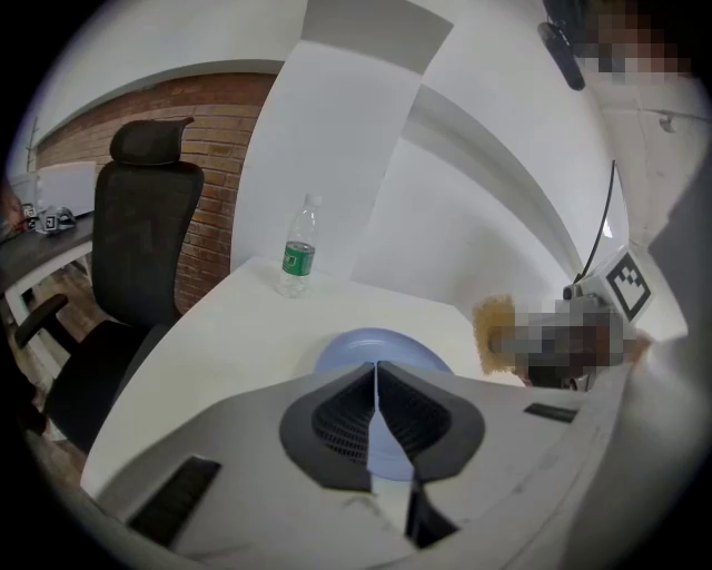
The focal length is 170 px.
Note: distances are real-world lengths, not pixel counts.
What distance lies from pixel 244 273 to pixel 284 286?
144 millimetres

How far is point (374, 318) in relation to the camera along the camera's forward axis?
423mm

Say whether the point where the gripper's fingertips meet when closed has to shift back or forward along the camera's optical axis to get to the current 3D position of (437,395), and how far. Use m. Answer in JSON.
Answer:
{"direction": "back", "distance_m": 0.049}

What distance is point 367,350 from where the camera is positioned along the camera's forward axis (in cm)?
29.9

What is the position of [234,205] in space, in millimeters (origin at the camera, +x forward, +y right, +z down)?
(591, -550, -338)

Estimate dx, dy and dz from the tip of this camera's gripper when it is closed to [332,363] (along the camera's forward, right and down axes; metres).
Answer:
(0.127, -0.051, 0.069)

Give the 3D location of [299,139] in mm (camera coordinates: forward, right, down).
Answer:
(362, -167, -393)

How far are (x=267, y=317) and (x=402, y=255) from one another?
0.620 metres

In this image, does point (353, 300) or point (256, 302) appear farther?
point (353, 300)

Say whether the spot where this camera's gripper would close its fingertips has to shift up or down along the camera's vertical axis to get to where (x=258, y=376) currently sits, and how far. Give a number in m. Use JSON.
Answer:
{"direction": "down", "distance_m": 0.078}

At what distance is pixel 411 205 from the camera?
26.05 inches

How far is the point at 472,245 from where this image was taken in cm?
78.4

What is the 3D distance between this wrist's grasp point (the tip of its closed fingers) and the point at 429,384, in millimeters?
46

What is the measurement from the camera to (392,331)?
1.078 ft

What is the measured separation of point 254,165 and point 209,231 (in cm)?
48.2

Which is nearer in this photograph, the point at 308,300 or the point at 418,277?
the point at 308,300

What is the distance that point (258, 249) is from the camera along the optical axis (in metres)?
0.480

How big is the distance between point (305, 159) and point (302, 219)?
9.16 inches

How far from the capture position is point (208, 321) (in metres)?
0.229

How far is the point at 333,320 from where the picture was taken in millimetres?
366

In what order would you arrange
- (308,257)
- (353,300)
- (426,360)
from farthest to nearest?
1. (353,300)
2. (308,257)
3. (426,360)

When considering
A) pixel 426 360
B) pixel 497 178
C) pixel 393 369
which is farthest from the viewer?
pixel 497 178

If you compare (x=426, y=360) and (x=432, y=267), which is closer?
(x=426, y=360)

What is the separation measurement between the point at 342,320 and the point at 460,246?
28.91 inches

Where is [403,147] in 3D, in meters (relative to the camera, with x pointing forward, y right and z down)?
(0.554, 0.171, -0.543)

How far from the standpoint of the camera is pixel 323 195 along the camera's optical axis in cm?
44.2

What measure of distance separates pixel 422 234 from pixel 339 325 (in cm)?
58.4
